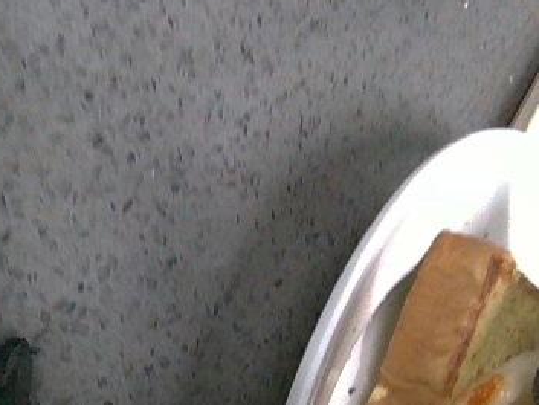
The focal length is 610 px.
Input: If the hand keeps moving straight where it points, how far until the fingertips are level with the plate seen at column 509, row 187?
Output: 8.2 cm
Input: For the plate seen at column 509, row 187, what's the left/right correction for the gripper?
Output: right 7.3 cm
